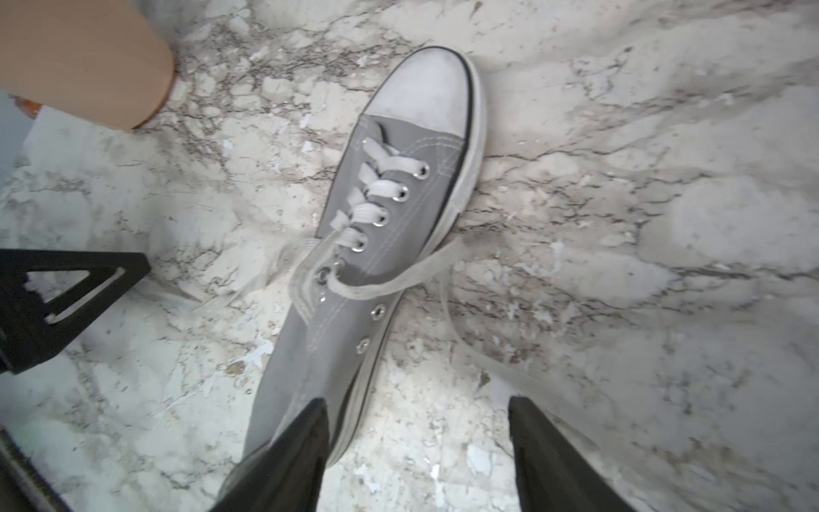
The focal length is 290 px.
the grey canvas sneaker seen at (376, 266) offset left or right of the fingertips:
left: 2 cm
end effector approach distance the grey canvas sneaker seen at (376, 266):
6 cm
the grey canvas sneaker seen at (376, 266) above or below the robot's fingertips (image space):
above
